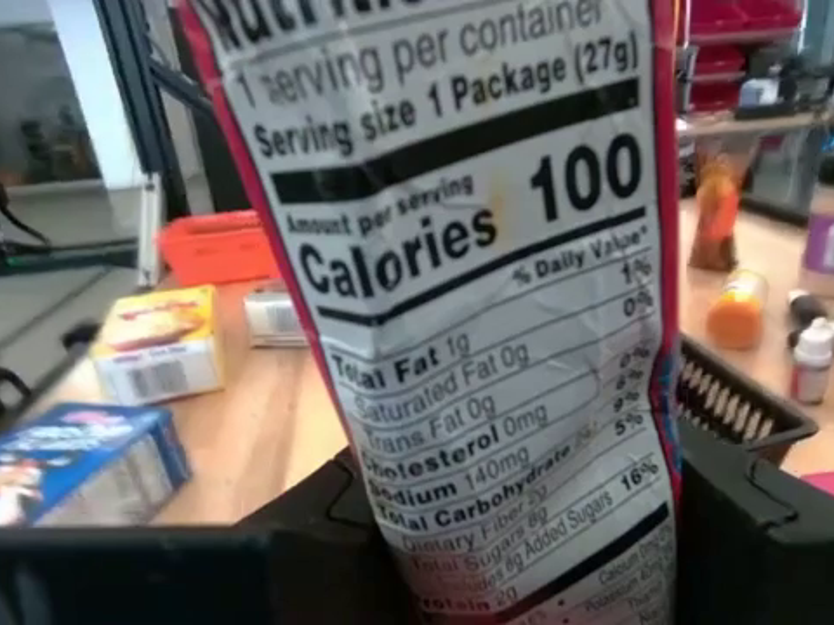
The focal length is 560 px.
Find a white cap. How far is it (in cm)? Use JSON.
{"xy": [814, 353], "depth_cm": 30.4}
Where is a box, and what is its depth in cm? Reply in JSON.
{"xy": [87, 467], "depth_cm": 24.4}
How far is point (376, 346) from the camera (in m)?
0.055
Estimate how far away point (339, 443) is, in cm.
30.9
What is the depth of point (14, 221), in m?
0.702
